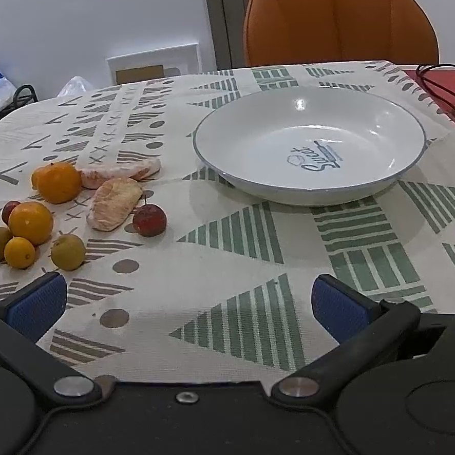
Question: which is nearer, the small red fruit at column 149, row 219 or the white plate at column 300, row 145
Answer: small red fruit

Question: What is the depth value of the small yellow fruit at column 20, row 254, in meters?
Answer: 0.275

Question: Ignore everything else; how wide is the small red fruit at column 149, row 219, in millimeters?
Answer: 25

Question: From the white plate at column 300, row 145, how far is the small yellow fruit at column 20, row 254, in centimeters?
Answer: 27.2

